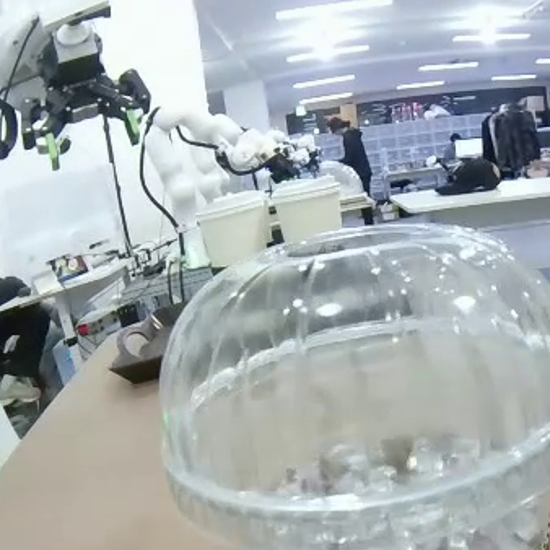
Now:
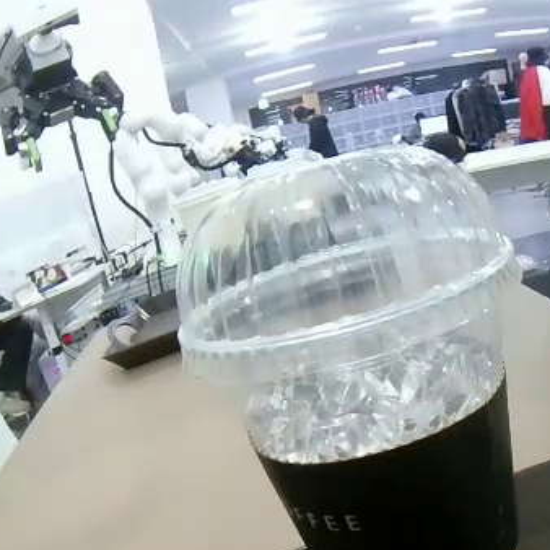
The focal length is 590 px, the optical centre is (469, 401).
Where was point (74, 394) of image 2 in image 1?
[74, 408]
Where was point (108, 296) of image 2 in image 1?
[128, 292]
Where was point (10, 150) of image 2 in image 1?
[28, 144]
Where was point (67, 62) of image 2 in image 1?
[95, 56]
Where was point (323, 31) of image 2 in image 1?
[365, 43]
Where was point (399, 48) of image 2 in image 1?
[440, 66]
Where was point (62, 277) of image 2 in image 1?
[83, 268]
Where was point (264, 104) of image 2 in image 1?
[301, 112]
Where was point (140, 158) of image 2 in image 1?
[171, 156]
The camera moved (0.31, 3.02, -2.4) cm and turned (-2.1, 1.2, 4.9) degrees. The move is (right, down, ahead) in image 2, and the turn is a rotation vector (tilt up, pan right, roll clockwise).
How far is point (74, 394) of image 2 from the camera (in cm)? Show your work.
In image 1: (74, 408)
Lens distortion: too large to triangulate
Estimated depth ~ 61.8 cm
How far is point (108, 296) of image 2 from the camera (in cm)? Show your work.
In image 1: (128, 292)
Lens distortion: too large to triangulate
Estimated depth ~ 226.2 cm
